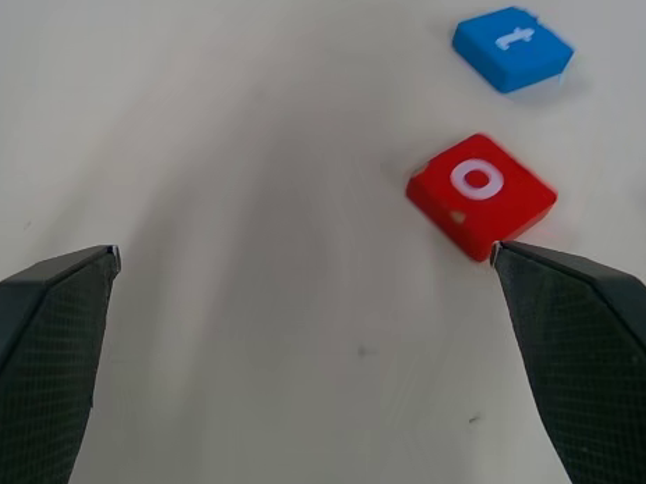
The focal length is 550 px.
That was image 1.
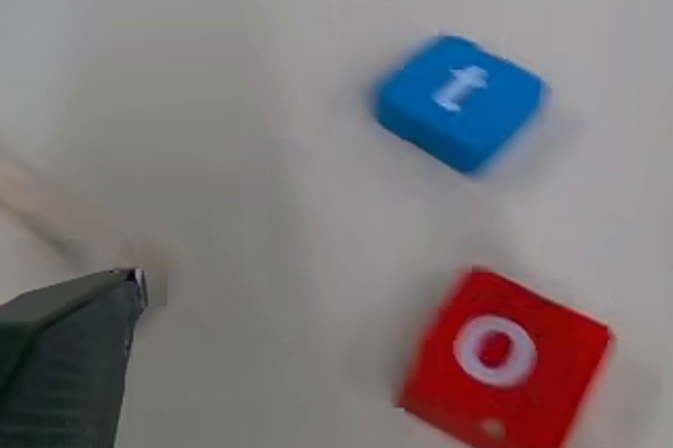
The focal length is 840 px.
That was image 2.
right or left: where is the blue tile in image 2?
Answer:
right
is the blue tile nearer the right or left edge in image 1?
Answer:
right
